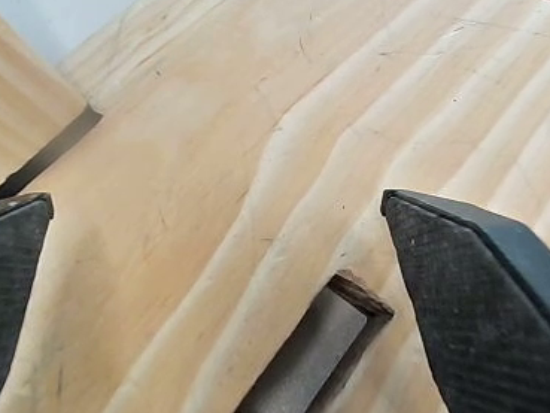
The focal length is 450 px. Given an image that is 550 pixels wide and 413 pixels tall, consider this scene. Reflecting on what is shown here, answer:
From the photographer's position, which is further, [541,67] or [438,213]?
[541,67]

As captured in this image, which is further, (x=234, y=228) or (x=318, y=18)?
(x=318, y=18)

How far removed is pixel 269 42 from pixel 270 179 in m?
0.049

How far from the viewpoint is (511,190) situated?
0.111 meters

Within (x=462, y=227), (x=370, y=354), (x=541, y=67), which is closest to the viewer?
(x=462, y=227)

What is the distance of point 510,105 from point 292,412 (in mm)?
91

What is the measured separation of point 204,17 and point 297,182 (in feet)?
0.231

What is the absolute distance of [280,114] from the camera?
124mm

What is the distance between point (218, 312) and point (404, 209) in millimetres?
44

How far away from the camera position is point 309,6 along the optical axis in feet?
0.470

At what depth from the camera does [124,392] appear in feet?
0.295

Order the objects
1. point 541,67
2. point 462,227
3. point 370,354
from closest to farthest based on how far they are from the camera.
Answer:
point 462,227, point 370,354, point 541,67

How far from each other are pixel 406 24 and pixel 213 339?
4.10 inches

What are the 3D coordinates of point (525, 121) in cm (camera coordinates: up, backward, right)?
(2.1, -12.0, 6.1)

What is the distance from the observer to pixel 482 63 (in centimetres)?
12.9

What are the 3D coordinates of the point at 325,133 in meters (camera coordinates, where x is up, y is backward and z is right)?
(0.019, -0.120, 0.013)

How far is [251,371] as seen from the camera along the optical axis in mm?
93

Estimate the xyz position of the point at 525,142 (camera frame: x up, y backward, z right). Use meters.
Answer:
(0.016, -0.117, 0.059)

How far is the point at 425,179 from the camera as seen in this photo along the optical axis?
0.372 ft

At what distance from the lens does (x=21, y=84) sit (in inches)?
3.99

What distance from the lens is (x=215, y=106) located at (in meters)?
0.126

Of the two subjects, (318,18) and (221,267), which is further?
(318,18)
